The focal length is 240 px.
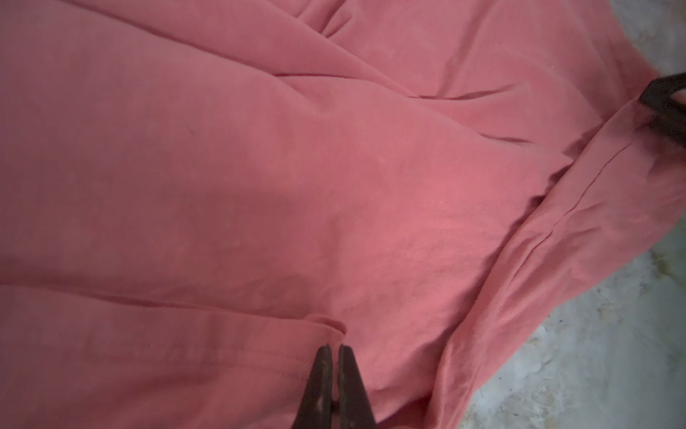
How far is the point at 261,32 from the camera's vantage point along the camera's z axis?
0.430 ft

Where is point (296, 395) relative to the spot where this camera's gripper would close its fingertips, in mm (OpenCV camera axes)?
(-20, 28, 25)

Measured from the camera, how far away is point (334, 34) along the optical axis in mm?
145

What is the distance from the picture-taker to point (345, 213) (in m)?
0.133

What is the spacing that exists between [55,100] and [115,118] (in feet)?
0.077

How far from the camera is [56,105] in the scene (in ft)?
0.353

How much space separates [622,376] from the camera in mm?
187

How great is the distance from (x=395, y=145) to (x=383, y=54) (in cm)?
6.0

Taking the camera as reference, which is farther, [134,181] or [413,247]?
[413,247]

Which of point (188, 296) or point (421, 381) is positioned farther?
point (421, 381)

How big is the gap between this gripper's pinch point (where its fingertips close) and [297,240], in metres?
0.058

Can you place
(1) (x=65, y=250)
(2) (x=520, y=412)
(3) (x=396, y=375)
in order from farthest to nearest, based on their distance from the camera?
1. (2) (x=520, y=412)
2. (3) (x=396, y=375)
3. (1) (x=65, y=250)

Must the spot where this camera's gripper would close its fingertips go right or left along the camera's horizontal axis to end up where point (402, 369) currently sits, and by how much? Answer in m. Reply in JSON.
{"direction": "right", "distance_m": 0.037}

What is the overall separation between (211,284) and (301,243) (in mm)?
47

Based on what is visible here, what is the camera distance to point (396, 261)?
13.8 cm

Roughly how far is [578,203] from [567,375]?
11.7 centimetres

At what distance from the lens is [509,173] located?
0.168 meters

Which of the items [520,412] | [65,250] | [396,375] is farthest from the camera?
[520,412]

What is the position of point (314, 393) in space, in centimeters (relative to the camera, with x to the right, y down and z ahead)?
(-0.7, 4.5, 7.0)

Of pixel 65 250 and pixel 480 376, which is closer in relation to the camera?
pixel 65 250

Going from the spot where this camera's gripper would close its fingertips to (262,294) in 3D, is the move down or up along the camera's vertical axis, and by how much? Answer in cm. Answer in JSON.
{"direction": "up", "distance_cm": 1.8}

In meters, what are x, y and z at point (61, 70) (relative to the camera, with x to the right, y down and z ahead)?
(-0.125, -0.065, 0.109)

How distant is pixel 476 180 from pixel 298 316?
13.7 cm

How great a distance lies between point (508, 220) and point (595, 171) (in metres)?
0.097

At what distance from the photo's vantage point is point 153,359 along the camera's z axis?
109 millimetres

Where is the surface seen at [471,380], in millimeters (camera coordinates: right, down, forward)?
(77, 84, 140)

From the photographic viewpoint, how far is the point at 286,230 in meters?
0.127
